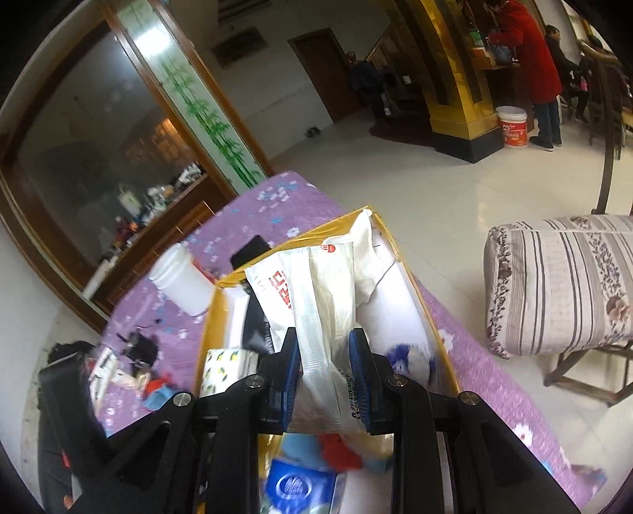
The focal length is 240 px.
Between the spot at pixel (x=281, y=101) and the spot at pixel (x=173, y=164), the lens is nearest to the spot at pixel (x=173, y=164).
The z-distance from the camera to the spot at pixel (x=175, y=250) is 35.5 centimetres.
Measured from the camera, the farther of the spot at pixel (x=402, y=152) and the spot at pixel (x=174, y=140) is the spot at pixel (x=402, y=152).
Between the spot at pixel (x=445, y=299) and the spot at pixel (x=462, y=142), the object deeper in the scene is the spot at pixel (x=462, y=142).
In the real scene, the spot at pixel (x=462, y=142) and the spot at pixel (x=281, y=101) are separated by 348.4 centimetres, point to point.
